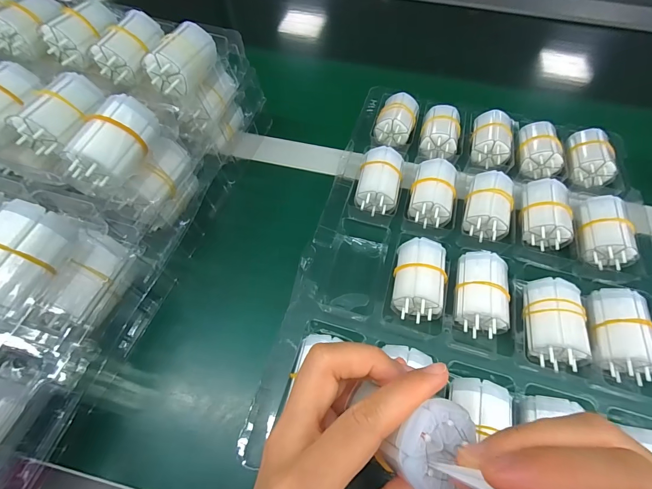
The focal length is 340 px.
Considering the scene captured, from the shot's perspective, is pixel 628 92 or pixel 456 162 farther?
pixel 628 92

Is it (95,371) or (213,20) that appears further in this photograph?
(213,20)

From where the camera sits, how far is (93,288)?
222mm

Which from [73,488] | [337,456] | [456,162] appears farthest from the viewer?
[73,488]

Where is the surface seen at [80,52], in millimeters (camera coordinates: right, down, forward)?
(-208, -162, 284)

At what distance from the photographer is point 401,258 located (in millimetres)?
279

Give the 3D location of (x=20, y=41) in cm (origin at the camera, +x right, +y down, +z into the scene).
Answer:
(-26.0, -17.3, 28.6)

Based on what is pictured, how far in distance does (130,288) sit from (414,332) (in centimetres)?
22.1

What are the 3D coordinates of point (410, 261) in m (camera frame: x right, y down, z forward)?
(0.068, 0.014, 0.271)

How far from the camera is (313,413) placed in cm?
15.0

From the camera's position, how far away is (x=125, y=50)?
0.894 ft

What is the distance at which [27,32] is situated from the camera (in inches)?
11.01

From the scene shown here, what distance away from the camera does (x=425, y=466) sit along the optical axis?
0.446ft

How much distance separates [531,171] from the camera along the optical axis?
346 mm

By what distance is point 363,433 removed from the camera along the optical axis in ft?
0.441

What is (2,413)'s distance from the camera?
0.603 ft

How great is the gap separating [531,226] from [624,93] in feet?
5.286

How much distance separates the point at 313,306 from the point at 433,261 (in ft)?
0.339

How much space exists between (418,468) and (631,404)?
0.674 ft

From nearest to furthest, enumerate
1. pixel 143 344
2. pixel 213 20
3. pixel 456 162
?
pixel 143 344
pixel 456 162
pixel 213 20

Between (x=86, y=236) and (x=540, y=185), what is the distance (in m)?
0.366

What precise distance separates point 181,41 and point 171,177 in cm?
11.1

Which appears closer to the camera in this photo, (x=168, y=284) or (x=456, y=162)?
(x=168, y=284)
